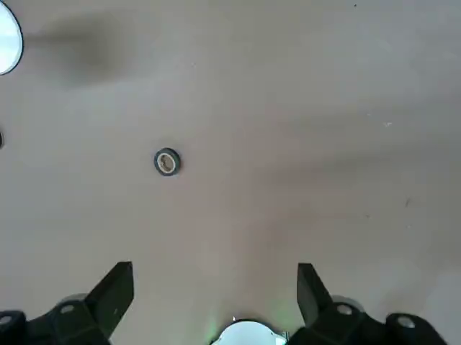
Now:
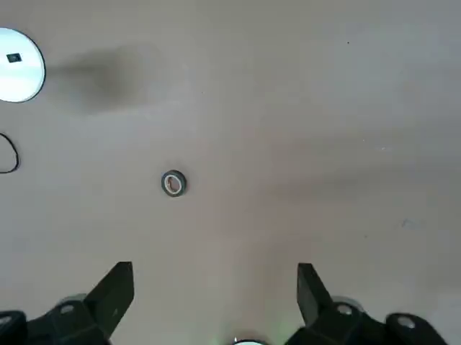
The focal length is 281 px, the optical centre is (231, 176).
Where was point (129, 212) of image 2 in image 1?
[121, 193]
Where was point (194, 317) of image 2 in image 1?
[192, 298]
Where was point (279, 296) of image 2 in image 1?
[279, 277]
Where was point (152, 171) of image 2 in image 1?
[144, 150]
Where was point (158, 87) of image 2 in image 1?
[146, 58]
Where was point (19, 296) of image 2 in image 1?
[15, 279]
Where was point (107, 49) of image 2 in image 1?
[89, 16]
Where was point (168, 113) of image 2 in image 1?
[158, 87]
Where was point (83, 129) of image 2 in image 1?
[68, 105]
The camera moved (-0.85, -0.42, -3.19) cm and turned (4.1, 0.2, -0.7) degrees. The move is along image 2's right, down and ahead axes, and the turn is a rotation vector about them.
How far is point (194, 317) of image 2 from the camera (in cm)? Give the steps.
In image 1: (192, 298)
Lens distortion: small
Corrected for the turn = (192, 298) rotated by (-4.1, -0.2, 0.7) degrees = (188, 322)
Parallax in x = 188 − 194 = -6 px, too small to triangulate
Depth ≈ 66.8 cm
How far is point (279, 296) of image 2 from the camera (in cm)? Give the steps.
In image 1: (279, 277)
Lens distortion: small
Corrected for the turn = (279, 277) rotated by (-4.1, -0.2, 0.7) degrees = (278, 301)
Parallax in y = 301 − 296 = 5 px, too small to triangulate
Depth ≈ 65.0 cm
